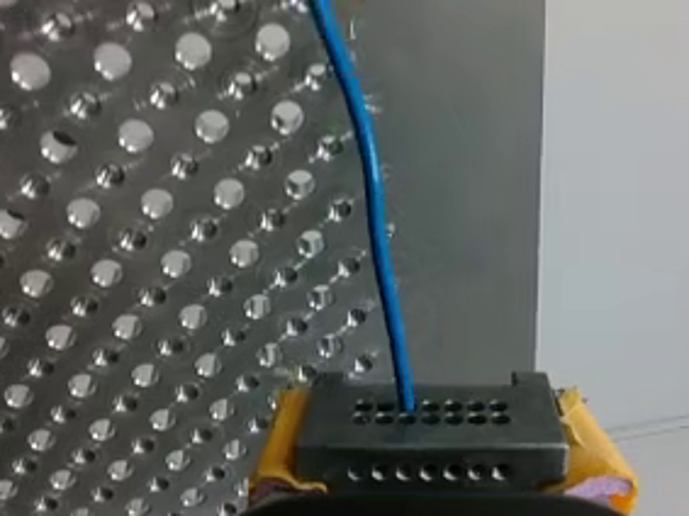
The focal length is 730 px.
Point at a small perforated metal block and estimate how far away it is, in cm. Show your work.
Location: (480, 439)
Endpoints: (300, 434), (563, 430)
Size in the image = √((563 - 300)² + (434 - 430)²) = 263 px
Real size ≈ 4.1 cm
Distance = focal length · real size / size in the image = 730 · 4.1 / 263 = 11.4 cm
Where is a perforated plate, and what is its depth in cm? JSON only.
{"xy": [135, 283], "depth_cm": 22.1}
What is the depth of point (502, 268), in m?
0.240
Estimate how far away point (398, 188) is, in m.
0.217
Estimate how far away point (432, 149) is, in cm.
21.2
